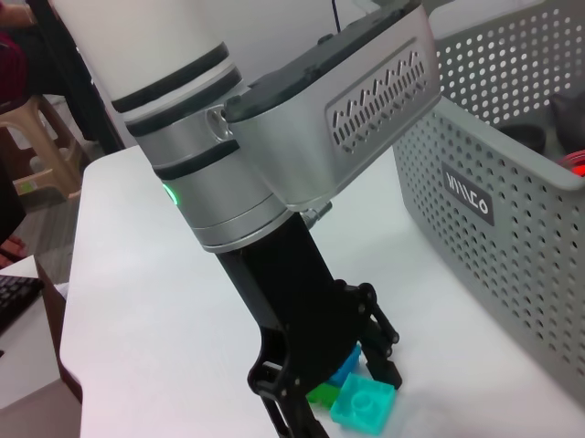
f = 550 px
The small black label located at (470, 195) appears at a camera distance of 328 mm.
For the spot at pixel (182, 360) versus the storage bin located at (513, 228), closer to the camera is the storage bin located at (513, 228).
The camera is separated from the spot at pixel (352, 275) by 451 mm.
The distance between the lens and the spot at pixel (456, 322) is 385 mm.
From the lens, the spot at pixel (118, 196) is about 667 mm away.
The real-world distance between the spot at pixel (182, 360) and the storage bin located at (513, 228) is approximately 261 mm.
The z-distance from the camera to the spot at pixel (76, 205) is 2269 mm.
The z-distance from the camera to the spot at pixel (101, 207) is 657 mm.
